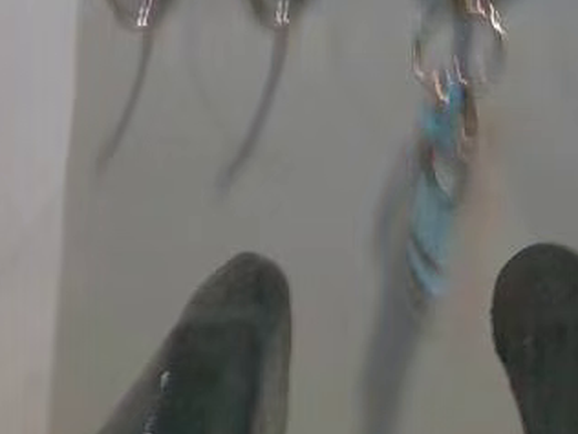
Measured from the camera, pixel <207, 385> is 0.066 m away.
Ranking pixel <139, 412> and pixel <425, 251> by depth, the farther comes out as pixel <425, 251>.
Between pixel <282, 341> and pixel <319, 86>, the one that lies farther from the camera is pixel <319, 86>.
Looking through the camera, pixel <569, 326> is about 0.075 m away.
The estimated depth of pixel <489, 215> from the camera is 0.157 m.
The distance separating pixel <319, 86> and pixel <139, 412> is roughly 0.135 m.
